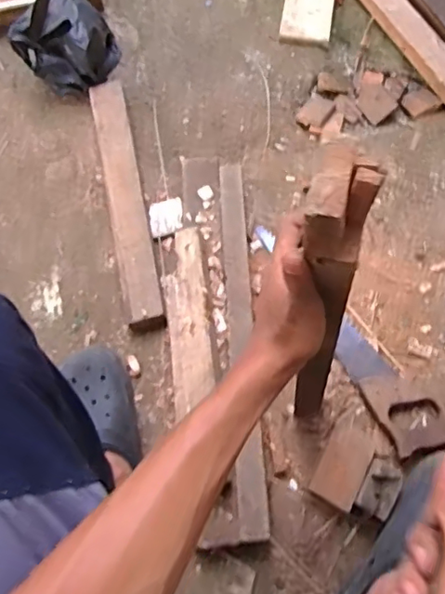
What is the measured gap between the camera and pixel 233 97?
1.044m

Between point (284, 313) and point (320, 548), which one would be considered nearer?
point (284, 313)

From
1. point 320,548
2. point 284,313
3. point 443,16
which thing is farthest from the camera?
point 443,16

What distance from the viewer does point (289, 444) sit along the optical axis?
34.27 inches

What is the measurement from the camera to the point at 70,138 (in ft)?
3.424

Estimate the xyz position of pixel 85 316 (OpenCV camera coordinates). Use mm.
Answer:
(-212, 20, 951)

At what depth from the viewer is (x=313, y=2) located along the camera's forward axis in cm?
108.4

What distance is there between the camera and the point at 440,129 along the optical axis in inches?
39.10

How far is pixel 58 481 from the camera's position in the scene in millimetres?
455

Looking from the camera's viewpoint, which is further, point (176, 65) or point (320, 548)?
point (176, 65)

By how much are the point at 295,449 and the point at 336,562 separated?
5.67 inches

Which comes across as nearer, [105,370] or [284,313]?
[284,313]

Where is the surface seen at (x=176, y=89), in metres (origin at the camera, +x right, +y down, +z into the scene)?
(-0.089, -0.399, 1.049)

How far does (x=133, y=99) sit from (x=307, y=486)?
2.344 feet

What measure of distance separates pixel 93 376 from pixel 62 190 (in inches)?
14.12

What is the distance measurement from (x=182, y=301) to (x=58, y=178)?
0.366 metres

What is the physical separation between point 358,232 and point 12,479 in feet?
0.953

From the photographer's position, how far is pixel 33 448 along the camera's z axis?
1.457 ft

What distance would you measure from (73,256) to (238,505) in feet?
1.516

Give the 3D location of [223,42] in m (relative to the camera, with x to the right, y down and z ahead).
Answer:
(0.001, -0.513, 1.079)

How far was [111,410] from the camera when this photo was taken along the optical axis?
828 mm

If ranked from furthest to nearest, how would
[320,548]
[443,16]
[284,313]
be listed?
[443,16] → [320,548] → [284,313]

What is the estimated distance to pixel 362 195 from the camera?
0.371 metres
